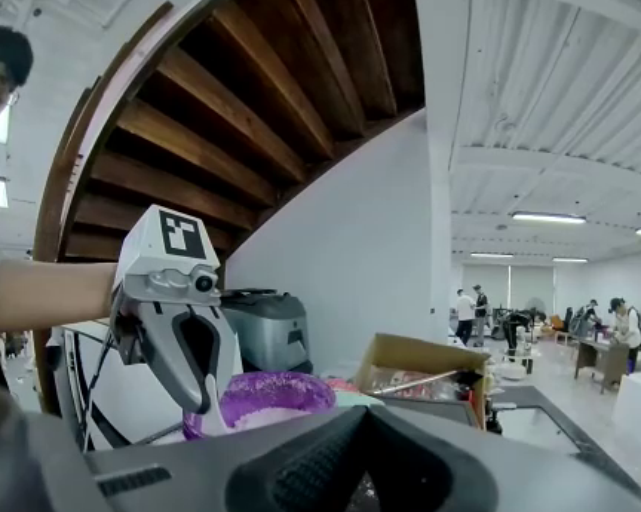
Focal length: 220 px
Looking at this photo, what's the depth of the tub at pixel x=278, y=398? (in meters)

It's 0.285 m away.

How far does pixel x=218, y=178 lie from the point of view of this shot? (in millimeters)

I'd estimate 1356 mm.

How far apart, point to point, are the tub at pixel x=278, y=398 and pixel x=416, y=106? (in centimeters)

192.1 cm or so.

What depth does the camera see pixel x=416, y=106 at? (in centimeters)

145.3 cm, roughly.

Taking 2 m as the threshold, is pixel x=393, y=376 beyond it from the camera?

no

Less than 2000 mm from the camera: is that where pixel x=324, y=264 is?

yes

